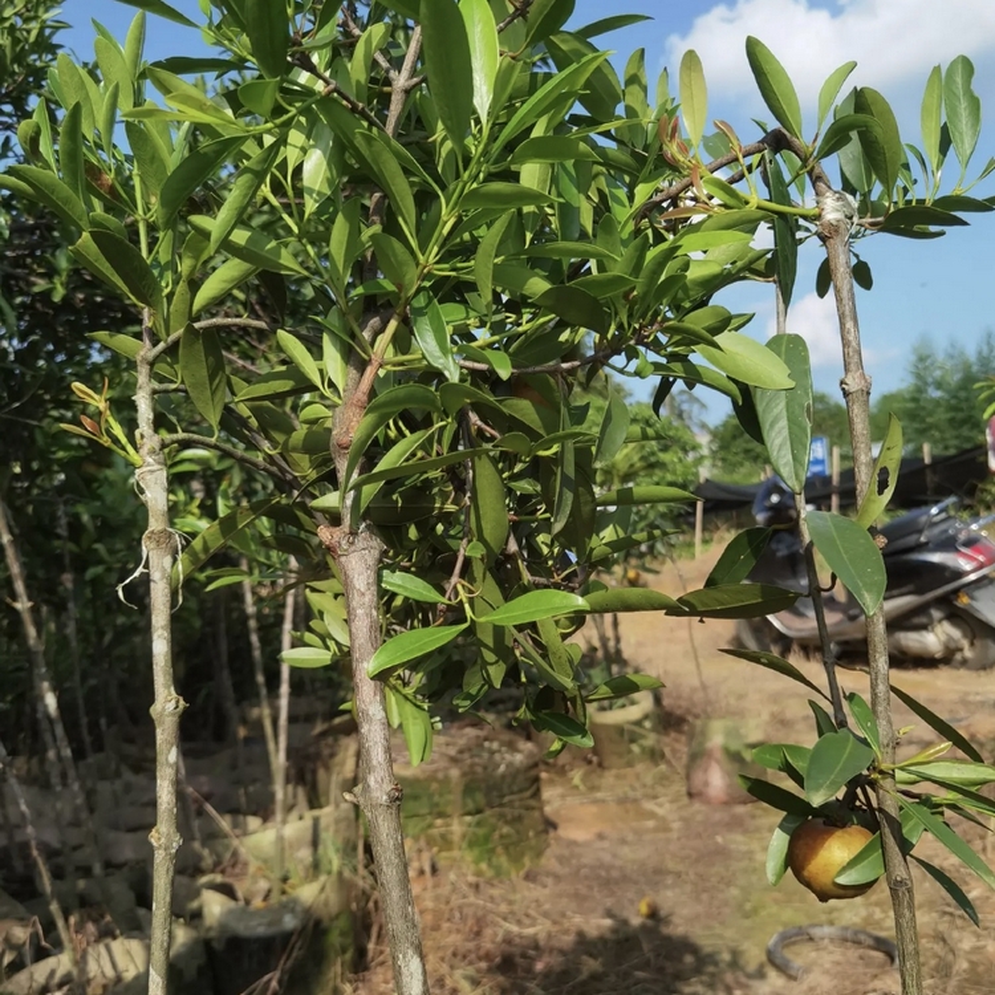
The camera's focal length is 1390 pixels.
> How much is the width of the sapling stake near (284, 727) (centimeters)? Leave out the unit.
2.6
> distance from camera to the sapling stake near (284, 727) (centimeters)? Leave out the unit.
339.4
